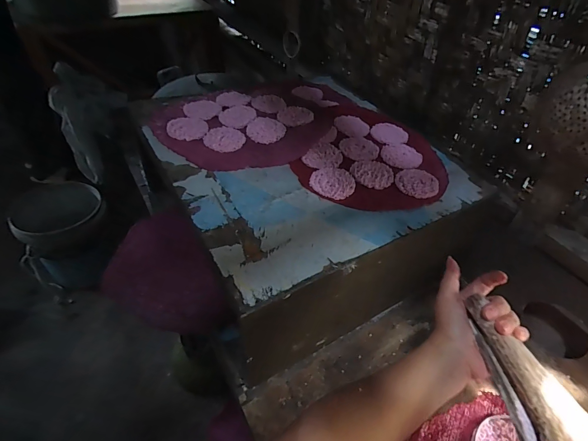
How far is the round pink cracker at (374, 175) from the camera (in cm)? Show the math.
Opposite edges: (349, 170), (394, 178)
Physical size ≈ 8.6 cm
Size in the image = √((394 − 349)² + (178 − 170)²) = 46 px
Focal length ≈ 350 px
Distance = focal length × physical size ÷ size in the image = 350 × 8.6 ÷ 46 = 65.4 cm
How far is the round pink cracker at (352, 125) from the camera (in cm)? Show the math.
Opposite edges: (334, 125), (369, 127)
Physical size ≈ 8.0 cm
Size in the image = √((369 − 334)² + (127 − 125)²) = 35 px
Distance = focal length × physical size ÷ size in the image = 350 × 8.0 ÷ 35 = 80.0 cm
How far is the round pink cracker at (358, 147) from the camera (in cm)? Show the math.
Opposite edges: (338, 147), (379, 149)
Physical size ≈ 8.3 cm
Size in the image = √((379 − 338)² + (149 − 147)²) = 41 px
Distance = focal length × physical size ÷ size in the image = 350 × 8.3 ÷ 41 = 70.9 cm
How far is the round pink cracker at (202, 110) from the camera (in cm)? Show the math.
Opposite edges: (183, 105), (219, 112)
Physical size ≈ 8.1 cm
Size in the image = √((219 − 183)² + (112 − 105)²) = 37 px
Distance = focal length × physical size ÷ size in the image = 350 × 8.1 ÷ 37 = 76.6 cm
